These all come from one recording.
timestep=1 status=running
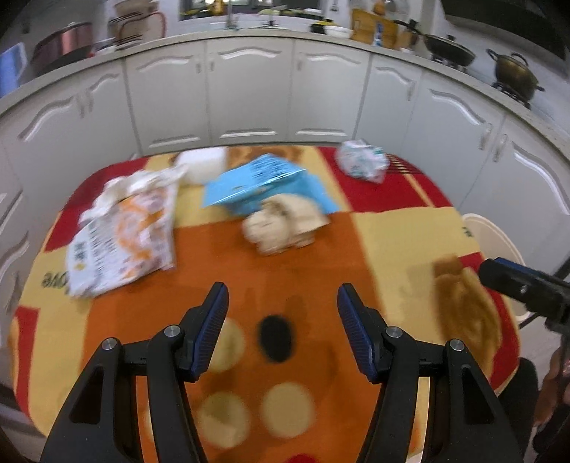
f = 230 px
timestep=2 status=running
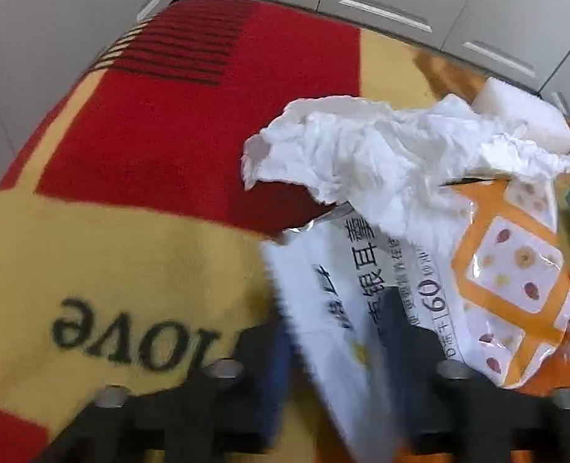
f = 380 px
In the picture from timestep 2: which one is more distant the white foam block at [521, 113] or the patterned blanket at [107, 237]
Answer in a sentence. The white foam block is further away.
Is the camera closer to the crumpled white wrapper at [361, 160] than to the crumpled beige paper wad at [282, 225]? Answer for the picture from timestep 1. no
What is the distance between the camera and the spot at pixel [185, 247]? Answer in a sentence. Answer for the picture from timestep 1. The spot at pixel [185, 247] sits about 7.4 inches away.
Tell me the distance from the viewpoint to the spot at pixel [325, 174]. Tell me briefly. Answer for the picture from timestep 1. About 11.1 inches.
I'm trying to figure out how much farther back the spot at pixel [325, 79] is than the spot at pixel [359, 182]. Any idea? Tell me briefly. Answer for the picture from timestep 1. Close to 31.1 inches.
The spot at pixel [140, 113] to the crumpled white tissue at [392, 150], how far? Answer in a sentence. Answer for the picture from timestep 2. I get 4.3 inches.
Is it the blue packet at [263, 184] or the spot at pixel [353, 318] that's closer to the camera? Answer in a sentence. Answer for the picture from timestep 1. The spot at pixel [353, 318] is closer to the camera.
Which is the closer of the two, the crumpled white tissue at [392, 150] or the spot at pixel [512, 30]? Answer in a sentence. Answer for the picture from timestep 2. The nearer one is the crumpled white tissue at [392, 150].
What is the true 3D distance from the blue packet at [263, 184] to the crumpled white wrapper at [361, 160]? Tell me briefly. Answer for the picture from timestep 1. Just about 5.9 inches.
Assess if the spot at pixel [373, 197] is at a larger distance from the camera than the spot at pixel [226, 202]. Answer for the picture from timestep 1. yes
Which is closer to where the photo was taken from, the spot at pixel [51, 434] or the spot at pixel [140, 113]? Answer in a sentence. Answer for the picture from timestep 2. The spot at pixel [51, 434] is nearer.
